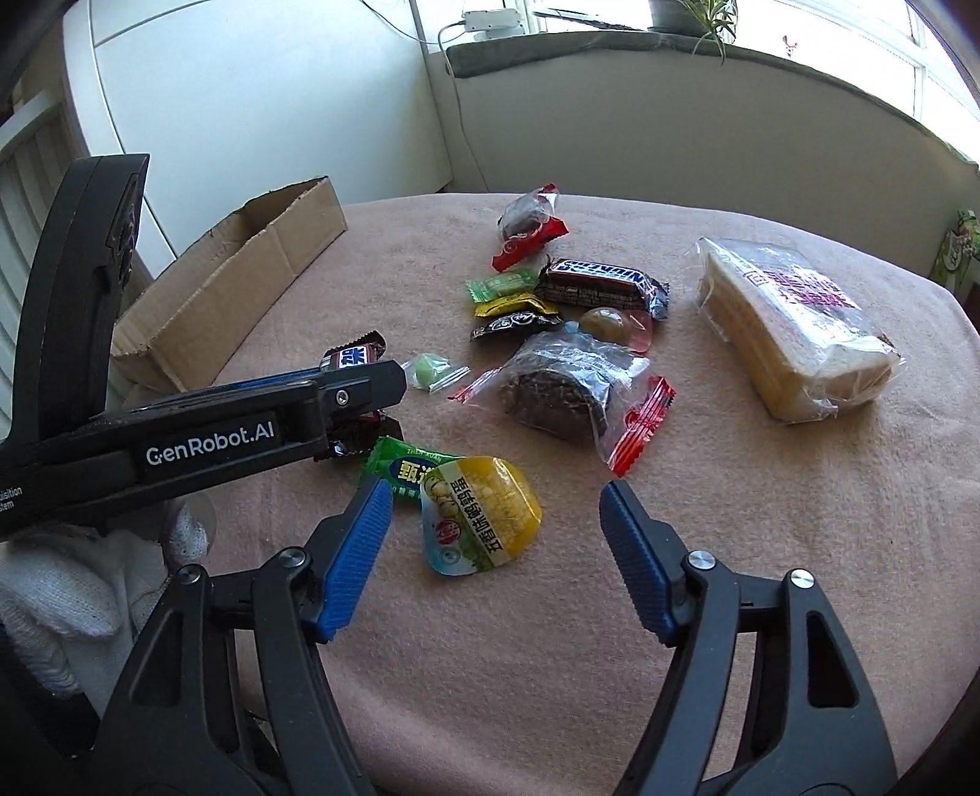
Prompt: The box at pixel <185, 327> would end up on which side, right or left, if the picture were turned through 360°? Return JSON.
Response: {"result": "left"}

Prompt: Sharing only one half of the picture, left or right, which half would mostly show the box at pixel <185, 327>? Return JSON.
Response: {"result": "left"}

